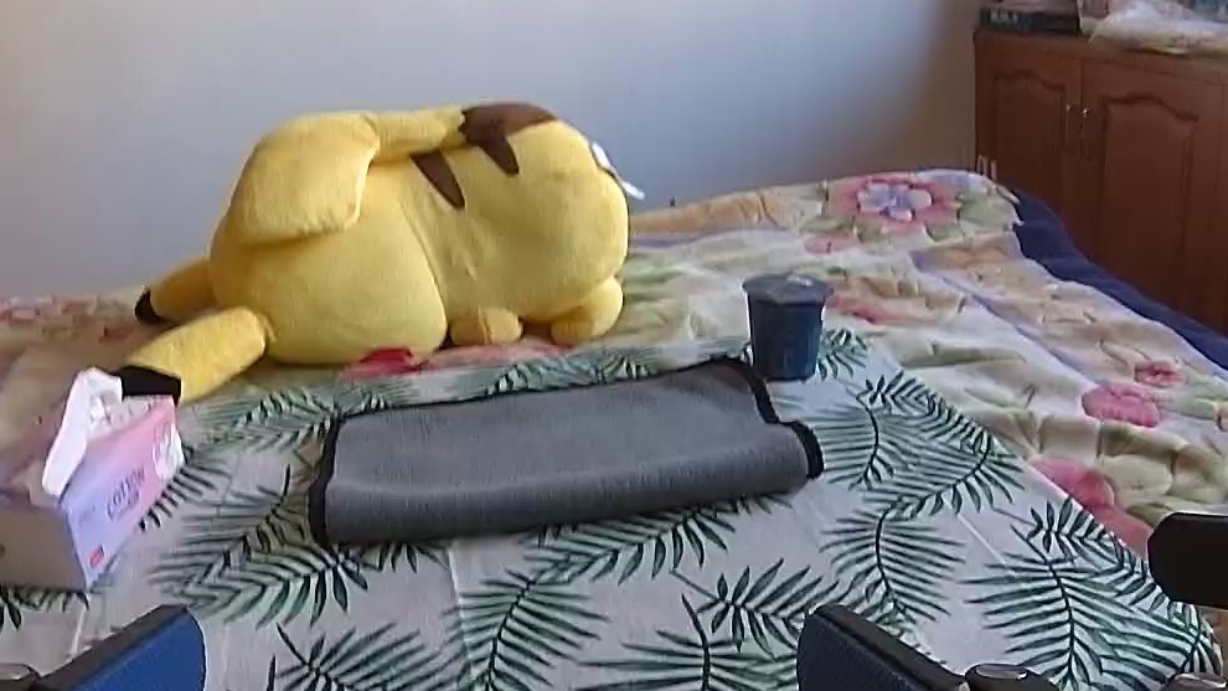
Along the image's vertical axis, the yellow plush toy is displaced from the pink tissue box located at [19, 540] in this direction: up.
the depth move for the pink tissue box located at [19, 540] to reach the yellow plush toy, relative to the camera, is farther
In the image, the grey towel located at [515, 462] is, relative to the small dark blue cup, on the left.
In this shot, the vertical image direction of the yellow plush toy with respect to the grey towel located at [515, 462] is up.
